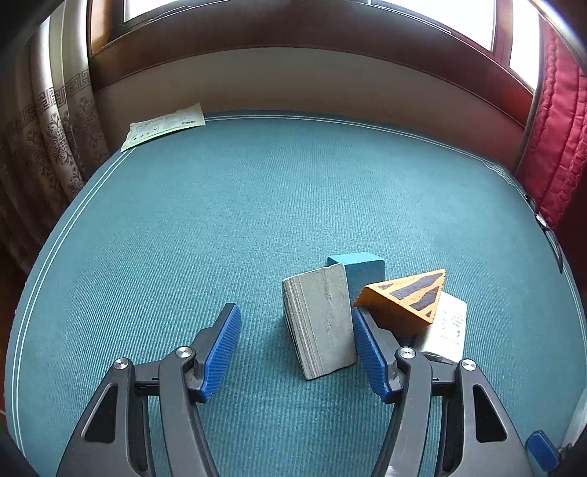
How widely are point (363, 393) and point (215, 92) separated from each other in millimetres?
478

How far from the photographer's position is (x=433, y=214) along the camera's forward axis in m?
0.192

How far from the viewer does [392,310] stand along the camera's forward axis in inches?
4.12

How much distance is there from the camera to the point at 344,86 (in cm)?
32.3

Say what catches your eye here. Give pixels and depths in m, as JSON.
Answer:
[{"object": "table", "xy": [219, 219], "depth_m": 0.172}, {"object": "grey block", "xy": [323, 323], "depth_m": 0.099}]

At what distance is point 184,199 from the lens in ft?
0.609

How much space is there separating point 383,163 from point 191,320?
0.251 meters

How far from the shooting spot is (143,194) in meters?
0.190

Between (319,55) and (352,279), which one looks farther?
(319,55)

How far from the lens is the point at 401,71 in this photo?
28.4cm

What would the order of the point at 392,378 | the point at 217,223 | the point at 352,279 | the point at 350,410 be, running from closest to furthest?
1. the point at 392,378
2. the point at 350,410
3. the point at 352,279
4. the point at 217,223

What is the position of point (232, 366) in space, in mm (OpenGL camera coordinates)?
(-33, -64, -107)

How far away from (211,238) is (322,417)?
0.454 feet

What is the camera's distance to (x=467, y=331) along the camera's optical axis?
120 mm

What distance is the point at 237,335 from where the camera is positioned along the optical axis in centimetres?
11.2

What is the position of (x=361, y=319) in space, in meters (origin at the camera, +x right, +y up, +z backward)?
(0.033, -0.034, -0.102)

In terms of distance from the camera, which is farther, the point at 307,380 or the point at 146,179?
the point at 146,179

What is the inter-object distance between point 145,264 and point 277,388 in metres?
0.126
